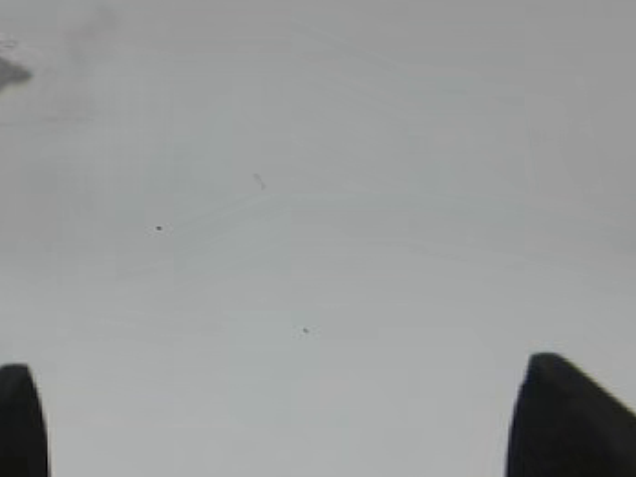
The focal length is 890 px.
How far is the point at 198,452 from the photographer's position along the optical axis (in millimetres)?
372

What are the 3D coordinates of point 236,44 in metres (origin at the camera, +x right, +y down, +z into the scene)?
(-0.048, -0.115, 0.530)

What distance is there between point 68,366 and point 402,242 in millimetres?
170

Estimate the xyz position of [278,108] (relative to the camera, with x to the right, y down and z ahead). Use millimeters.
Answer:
(-22, -72, 500)

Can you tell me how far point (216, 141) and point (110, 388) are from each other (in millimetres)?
154

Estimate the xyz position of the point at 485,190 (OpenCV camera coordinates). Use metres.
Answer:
(0.087, -0.025, 0.469)

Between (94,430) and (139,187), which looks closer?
(94,430)

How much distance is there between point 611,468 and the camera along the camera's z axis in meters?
0.093

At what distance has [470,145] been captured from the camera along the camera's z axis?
489 millimetres

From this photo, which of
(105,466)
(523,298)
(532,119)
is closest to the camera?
(105,466)

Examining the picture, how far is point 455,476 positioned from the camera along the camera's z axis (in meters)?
0.367

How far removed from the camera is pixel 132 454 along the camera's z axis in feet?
1.219

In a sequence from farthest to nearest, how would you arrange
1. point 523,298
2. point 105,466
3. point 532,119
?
point 532,119 → point 523,298 → point 105,466

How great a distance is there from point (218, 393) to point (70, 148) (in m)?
0.170

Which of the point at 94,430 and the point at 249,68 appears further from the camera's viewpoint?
the point at 249,68

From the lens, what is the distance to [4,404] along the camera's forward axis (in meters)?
0.102

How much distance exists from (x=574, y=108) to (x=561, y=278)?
0.404ft

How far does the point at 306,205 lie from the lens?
0.458 meters

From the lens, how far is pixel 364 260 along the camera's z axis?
1.434 ft

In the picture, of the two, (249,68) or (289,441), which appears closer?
(289,441)

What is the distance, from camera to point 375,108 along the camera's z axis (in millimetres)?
504

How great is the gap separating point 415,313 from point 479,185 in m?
0.091

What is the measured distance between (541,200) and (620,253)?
47mm
